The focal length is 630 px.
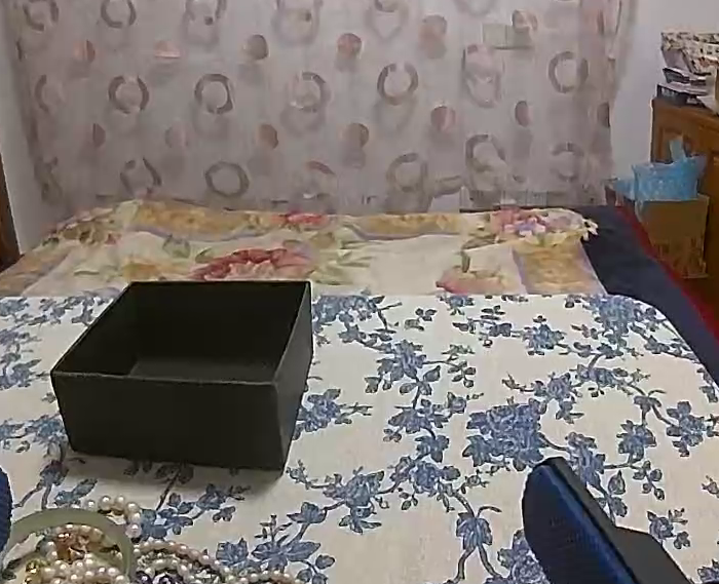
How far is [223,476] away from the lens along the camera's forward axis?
1.065 ft

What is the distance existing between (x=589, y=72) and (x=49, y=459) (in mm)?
2180

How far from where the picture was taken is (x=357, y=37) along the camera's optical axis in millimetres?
2065

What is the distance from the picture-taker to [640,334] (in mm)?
454

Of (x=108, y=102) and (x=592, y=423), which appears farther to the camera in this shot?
(x=108, y=102)

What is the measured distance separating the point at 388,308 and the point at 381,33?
1.792 meters

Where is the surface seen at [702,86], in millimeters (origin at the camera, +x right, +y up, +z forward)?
(1164, 667, 1814)

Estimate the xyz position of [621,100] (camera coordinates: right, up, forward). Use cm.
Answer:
(98.6, 69.4, 212.4)

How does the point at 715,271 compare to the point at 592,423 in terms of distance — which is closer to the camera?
the point at 592,423

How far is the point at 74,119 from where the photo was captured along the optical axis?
2.155 metres

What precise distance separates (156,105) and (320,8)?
0.688 m

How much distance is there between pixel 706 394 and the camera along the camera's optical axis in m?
0.376

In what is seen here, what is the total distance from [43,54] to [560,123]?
75.50 inches

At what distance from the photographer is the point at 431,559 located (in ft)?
0.889

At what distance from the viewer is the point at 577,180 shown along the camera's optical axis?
7.263 ft

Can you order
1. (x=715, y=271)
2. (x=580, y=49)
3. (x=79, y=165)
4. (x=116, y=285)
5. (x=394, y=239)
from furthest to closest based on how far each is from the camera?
(x=79, y=165), (x=580, y=49), (x=715, y=271), (x=394, y=239), (x=116, y=285)

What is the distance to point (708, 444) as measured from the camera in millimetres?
330

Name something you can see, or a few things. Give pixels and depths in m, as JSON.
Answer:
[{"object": "black box", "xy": [189, 384], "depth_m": 0.307}]
